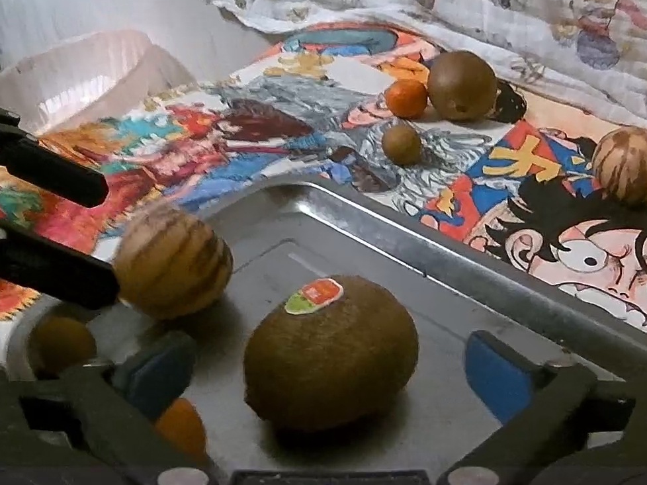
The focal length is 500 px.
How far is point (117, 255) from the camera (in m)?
0.21
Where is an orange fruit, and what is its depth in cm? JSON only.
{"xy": [181, 424], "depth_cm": 15.2}
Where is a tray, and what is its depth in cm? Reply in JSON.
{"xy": [456, 266], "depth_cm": 23.6}
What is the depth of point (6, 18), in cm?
214.9
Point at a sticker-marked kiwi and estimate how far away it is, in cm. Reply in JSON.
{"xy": [331, 352], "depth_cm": 15.9}
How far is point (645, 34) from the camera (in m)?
0.32
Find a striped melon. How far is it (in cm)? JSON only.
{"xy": [173, 260], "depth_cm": 20.3}
